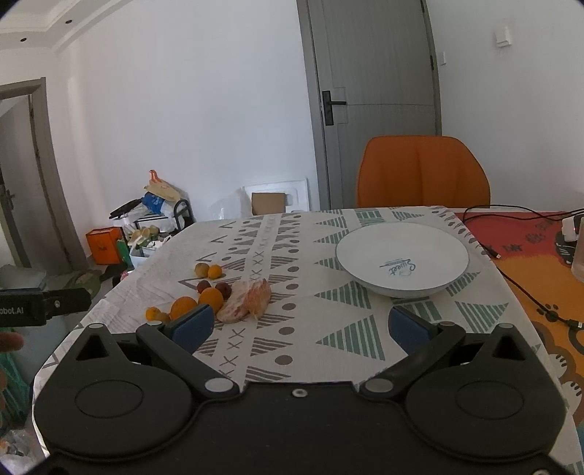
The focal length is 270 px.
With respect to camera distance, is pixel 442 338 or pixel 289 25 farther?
pixel 289 25

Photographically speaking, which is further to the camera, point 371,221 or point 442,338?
point 371,221

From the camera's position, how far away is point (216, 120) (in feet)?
5.725

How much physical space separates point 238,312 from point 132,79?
2295 millimetres

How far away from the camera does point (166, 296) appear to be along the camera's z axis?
413 mm

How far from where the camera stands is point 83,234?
7.085 feet

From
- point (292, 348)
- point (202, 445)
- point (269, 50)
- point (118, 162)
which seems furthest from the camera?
point (118, 162)

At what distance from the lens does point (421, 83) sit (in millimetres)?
1476

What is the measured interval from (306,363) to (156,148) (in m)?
2.150

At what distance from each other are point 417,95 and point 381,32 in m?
0.504

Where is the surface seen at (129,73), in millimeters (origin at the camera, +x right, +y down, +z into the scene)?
(-1397, -1386, 1591)

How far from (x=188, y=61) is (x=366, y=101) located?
1312mm

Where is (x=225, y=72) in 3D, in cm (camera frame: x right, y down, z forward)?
(-52.2, -118.4, 158.5)

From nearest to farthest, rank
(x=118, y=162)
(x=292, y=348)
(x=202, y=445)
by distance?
(x=202, y=445), (x=292, y=348), (x=118, y=162)

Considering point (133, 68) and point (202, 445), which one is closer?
point (202, 445)

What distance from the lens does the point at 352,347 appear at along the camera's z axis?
28.8 cm

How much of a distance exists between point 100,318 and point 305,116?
1.677 meters

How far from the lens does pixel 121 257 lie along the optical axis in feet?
6.996

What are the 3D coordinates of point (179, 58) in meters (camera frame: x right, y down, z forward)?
(-0.895, -1.365, 1.541)

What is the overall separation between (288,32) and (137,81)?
1.254 meters

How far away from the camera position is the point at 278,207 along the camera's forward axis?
6.275ft

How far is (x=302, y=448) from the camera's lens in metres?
0.039

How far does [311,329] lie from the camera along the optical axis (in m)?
0.323
